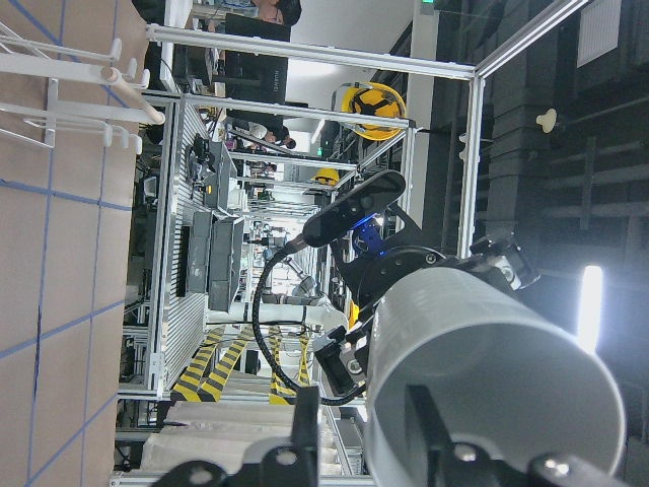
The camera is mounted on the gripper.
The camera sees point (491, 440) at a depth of 19.7cm.
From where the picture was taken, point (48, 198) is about 77.1cm away.
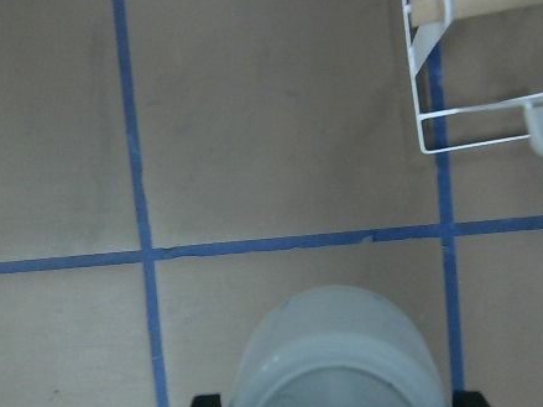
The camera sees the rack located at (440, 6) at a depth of 25.6cm.
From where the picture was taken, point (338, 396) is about 13.4cm away.
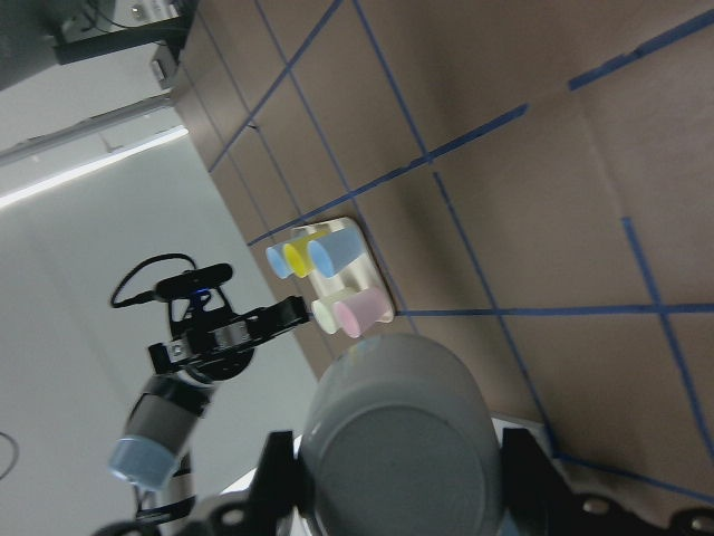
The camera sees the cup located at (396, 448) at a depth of 13.9cm.
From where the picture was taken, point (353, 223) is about 94.6cm away.
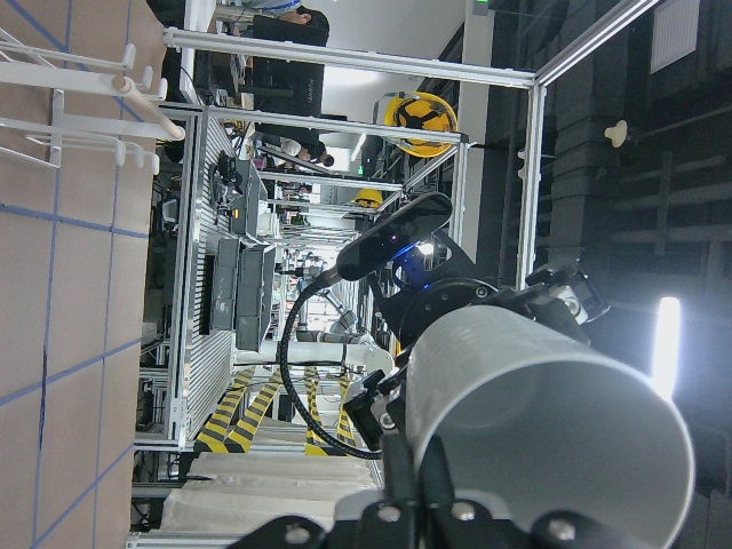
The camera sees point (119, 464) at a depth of 115.1cm.
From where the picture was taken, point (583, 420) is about 19.0cm away.
